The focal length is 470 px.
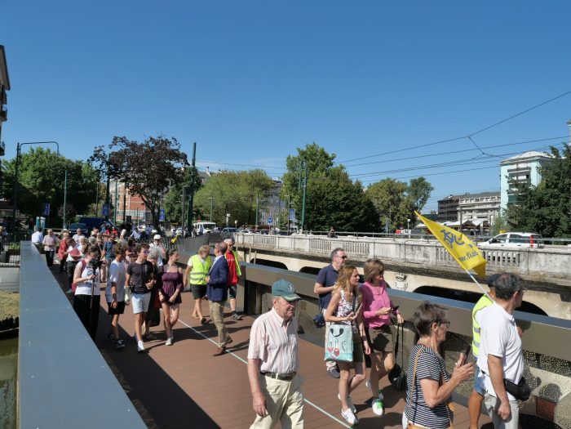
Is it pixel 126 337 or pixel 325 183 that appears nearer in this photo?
pixel 126 337

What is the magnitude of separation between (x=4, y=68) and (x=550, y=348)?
6174cm

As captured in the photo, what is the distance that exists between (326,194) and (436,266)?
44.3 metres

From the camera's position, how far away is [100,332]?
852 cm

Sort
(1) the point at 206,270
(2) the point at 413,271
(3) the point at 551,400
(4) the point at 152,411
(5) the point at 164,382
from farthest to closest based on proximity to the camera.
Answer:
(2) the point at 413,271 → (1) the point at 206,270 → (5) the point at 164,382 → (4) the point at 152,411 → (3) the point at 551,400

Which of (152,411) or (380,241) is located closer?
(152,411)

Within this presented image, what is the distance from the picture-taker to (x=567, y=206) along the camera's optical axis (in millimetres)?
27953

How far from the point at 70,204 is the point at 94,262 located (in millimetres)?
75341

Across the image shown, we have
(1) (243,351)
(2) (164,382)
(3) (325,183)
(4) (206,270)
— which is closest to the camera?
(2) (164,382)

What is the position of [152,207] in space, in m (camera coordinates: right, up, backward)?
(-9.38, 0.52, -33.25)

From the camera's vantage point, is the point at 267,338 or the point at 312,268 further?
the point at 312,268

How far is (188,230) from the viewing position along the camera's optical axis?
33.1 m

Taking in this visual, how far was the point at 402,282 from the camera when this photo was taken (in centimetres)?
2189

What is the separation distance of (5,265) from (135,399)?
18941 mm

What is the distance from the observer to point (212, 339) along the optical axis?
8086mm

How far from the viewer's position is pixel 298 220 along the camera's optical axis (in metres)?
70.4

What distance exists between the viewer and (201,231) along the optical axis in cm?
5581

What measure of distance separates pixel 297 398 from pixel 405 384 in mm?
2356

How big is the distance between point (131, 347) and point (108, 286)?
1.10 m

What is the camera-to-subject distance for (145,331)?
318 inches

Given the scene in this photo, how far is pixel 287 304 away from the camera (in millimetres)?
3459

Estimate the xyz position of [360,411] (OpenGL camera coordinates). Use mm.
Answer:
(801, -2086, -4988)

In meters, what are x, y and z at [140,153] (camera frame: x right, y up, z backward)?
(-10.09, 4.26, -32.75)
